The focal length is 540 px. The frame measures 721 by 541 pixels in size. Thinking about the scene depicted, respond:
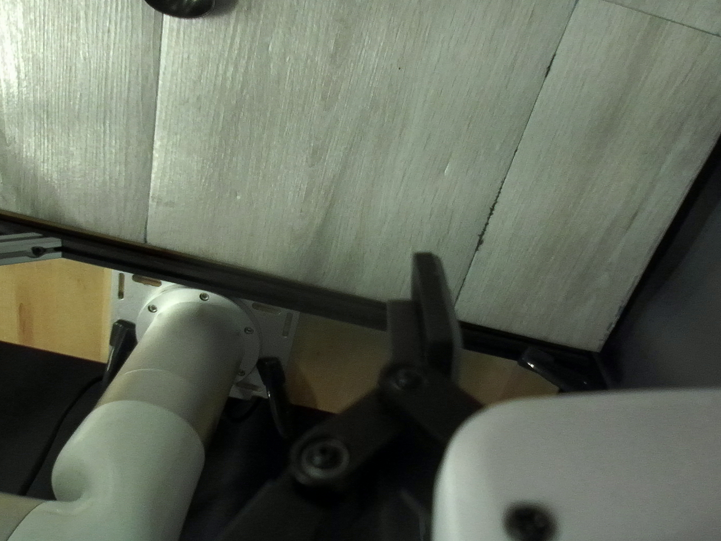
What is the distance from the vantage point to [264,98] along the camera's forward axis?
452 mm

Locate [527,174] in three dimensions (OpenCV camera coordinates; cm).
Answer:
(14.7, -8.5, 47.0)

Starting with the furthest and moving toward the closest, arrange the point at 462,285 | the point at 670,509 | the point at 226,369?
the point at 462,285, the point at 226,369, the point at 670,509

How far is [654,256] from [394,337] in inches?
18.28

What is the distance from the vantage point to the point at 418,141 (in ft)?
1.514

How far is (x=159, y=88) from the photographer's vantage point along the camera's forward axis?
452 mm

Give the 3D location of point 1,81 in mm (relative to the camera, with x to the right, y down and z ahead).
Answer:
(-299, -157, 456)

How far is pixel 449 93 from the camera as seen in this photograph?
442 mm

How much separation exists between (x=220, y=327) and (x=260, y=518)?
0.428m

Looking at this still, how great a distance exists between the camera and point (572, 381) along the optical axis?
52.5 centimetres

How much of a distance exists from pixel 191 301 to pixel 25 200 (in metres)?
0.177

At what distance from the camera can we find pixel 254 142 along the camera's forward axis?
470 mm

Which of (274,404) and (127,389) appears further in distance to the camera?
(274,404)

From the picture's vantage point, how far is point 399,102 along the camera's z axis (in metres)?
0.447

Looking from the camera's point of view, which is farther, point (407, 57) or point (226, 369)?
point (226, 369)

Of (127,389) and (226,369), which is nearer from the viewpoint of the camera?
(127,389)

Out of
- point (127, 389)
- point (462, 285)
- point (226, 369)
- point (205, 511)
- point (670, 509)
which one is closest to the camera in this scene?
point (670, 509)

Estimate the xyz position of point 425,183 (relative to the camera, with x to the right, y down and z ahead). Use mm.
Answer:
(58, -78, 479)

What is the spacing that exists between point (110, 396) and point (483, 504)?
0.396 metres

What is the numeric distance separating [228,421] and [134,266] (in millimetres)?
220

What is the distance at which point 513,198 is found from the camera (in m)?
0.482

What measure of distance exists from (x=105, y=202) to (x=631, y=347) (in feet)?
1.718

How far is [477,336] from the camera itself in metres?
0.542
